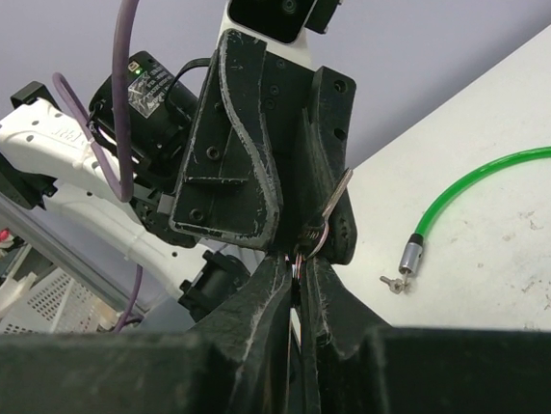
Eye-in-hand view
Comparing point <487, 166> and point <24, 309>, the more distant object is point <24, 309>.
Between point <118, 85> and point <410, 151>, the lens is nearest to point <118, 85>.
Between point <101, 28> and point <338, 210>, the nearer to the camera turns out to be point <338, 210>.
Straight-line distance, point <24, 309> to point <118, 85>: 93.1 centimeters.
